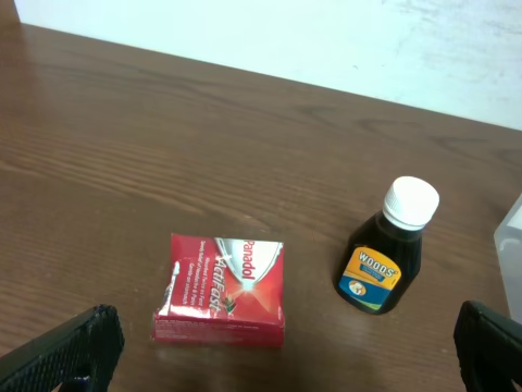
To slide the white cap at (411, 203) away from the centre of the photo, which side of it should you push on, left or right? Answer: Left
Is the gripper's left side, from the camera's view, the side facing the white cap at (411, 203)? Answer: No
